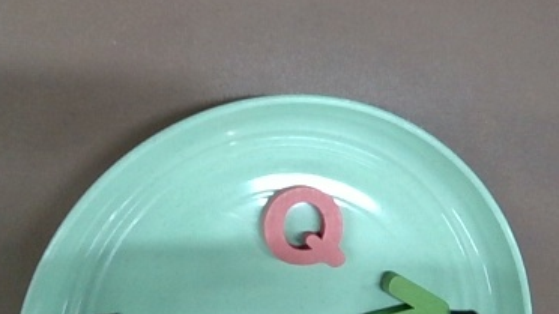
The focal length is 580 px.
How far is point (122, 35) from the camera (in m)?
0.229
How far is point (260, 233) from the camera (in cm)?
23.5
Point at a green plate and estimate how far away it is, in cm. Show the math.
Location: (138, 232)
Opposite edges: (30, 283), (528, 283)
Apparent size = 528 − 30 = 498 px
Actual size ≈ 18.8 cm
Distance = focal length × actual size / apparent size = 580 × 18.8 / 498 = 21.9 cm
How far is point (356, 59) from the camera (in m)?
0.251
